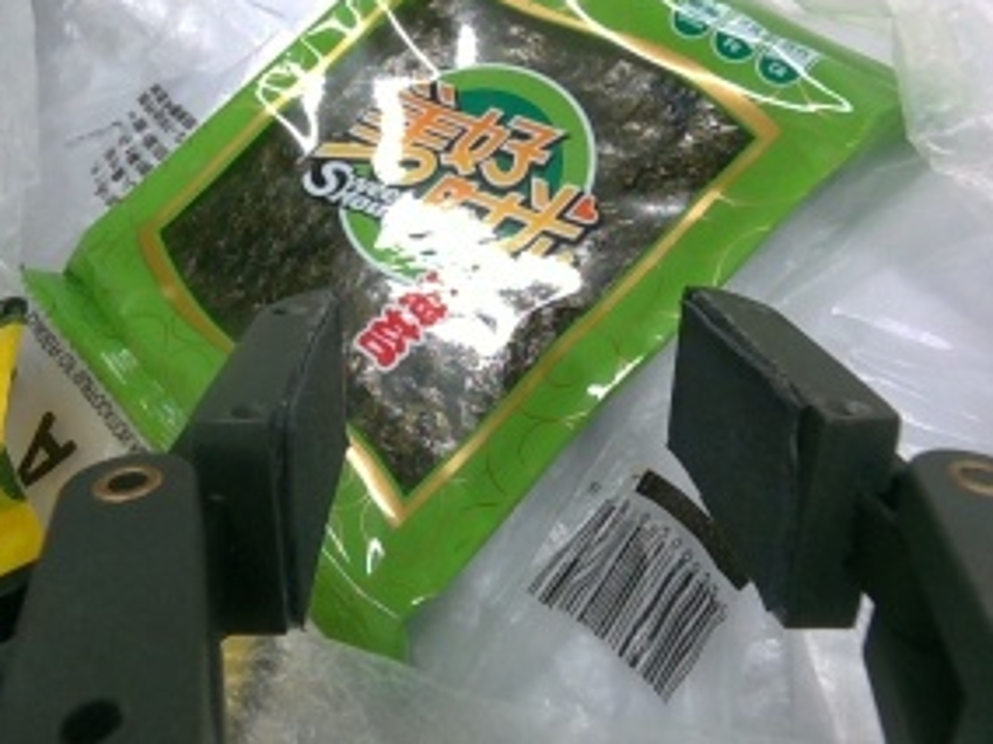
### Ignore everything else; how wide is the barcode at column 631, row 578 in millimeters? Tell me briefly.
Somewhere near 26 mm.

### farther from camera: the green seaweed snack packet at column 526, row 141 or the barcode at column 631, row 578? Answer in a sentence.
The green seaweed snack packet is farther.

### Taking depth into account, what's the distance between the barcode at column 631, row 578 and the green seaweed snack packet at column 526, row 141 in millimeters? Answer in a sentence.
The distance is about 82 mm.

